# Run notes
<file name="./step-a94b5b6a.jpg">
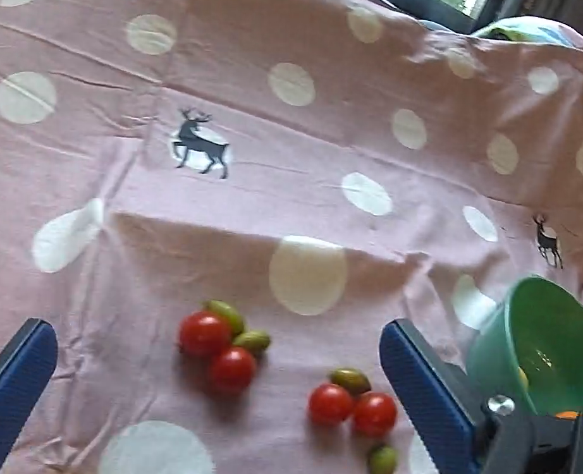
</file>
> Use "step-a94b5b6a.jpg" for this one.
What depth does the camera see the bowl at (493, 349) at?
Around 26.7 centimeters.
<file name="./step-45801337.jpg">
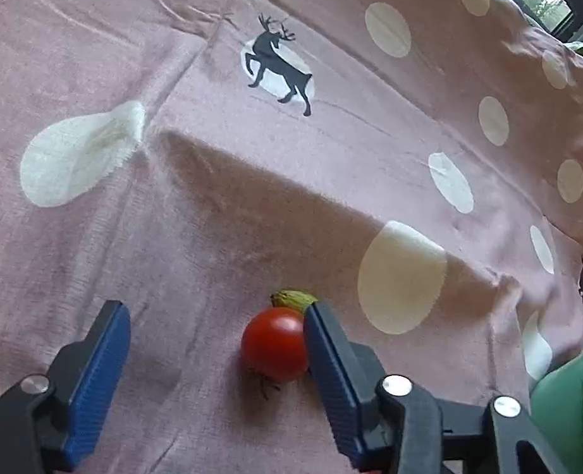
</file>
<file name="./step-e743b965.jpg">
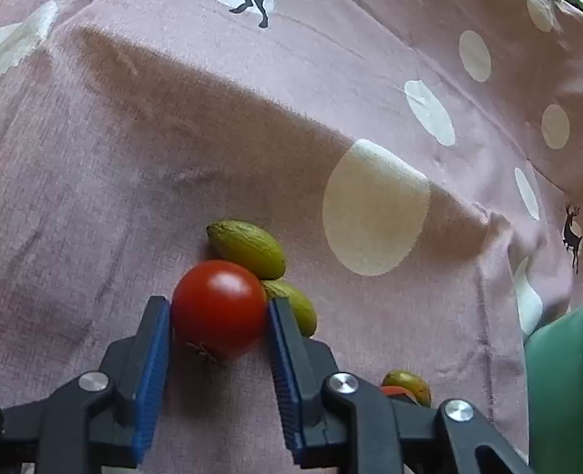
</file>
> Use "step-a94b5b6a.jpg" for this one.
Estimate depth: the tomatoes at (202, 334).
Around 23.0 centimeters.
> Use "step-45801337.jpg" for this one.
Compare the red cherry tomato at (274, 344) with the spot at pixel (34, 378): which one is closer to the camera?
The spot at pixel (34, 378).
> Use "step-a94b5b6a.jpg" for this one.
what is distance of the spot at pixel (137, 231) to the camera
Around 26.0 centimeters.
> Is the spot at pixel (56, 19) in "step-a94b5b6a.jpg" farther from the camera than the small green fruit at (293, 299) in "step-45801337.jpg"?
Yes.
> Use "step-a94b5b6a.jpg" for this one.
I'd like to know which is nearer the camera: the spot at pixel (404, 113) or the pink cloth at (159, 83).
The pink cloth at (159, 83).
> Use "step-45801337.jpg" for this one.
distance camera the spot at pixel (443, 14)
Around 41.3 centimeters.
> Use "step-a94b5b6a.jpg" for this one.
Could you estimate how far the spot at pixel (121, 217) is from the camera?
Around 25.8 centimeters.
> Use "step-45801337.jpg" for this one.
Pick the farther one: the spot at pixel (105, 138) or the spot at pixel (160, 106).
The spot at pixel (160, 106).
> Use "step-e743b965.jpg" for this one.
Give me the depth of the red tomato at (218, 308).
Around 11.3 centimeters.
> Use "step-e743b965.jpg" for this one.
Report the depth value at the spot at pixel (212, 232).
Around 13.9 centimeters.
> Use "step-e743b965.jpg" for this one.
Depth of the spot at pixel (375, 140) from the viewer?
Around 23.3 centimeters.
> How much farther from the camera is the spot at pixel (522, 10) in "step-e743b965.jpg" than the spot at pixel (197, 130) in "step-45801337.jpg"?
24.7 centimeters.
